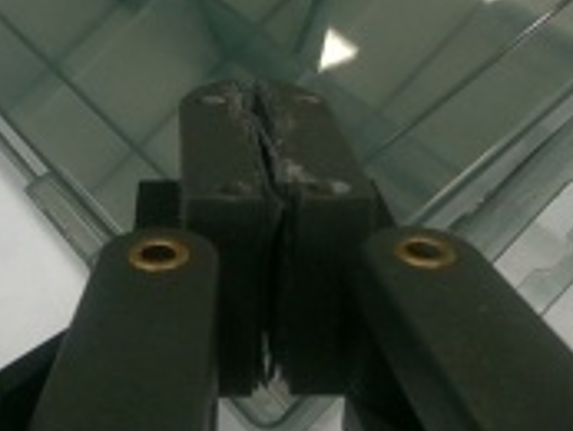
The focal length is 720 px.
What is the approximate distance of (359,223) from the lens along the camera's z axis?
85 millimetres

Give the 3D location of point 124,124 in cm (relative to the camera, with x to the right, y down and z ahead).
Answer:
(-4.6, -2.6, 20.0)

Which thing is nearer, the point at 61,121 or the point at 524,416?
the point at 524,416

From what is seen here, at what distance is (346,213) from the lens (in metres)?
0.084

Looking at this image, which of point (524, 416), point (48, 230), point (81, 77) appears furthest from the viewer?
point (48, 230)

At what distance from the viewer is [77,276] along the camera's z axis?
0.675ft

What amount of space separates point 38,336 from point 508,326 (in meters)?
0.162

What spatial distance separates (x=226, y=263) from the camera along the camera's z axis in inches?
3.37

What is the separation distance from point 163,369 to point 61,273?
156 mm

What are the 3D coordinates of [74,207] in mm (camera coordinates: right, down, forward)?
(-53, -2, 174)

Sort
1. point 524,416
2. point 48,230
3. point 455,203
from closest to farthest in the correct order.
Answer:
point 524,416 → point 455,203 → point 48,230

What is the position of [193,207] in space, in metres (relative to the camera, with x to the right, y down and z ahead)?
(-0.011, -0.001, 0.084)

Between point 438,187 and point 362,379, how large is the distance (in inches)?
2.87

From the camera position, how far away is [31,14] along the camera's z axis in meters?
0.214

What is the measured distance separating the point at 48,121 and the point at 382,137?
8.4 centimetres

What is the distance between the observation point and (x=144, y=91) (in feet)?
0.658

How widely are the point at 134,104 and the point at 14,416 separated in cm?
14.8

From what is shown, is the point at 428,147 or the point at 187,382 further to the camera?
the point at 428,147

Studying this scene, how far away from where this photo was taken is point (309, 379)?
3.44 inches

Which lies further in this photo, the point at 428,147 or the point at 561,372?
the point at 428,147

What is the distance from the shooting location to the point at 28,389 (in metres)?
0.064

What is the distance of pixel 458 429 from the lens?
2.32 inches

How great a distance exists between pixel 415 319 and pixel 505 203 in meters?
0.089
